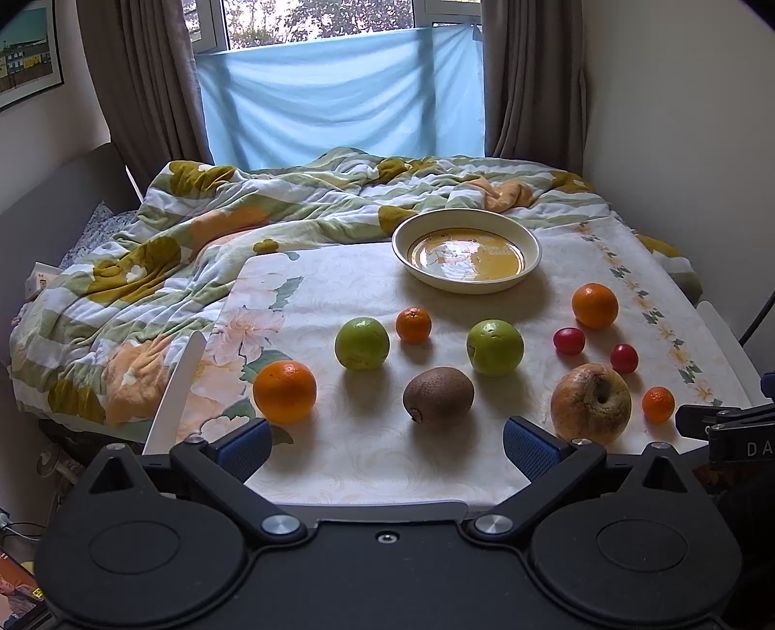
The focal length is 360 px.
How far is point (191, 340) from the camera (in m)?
0.35
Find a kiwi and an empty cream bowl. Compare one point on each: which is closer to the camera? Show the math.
Kiwi: at (439, 398), depth ≈ 28.0 cm
Empty cream bowl: at (466, 257), depth ≈ 47.2 cm
Depths: 28.0 < 47.2
Closer: kiwi
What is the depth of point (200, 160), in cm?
131.4
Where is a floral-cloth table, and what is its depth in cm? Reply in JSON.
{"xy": [349, 451], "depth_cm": 29.2}
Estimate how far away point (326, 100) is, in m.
1.34
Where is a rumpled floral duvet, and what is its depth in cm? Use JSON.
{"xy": [204, 252], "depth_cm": 87.6}
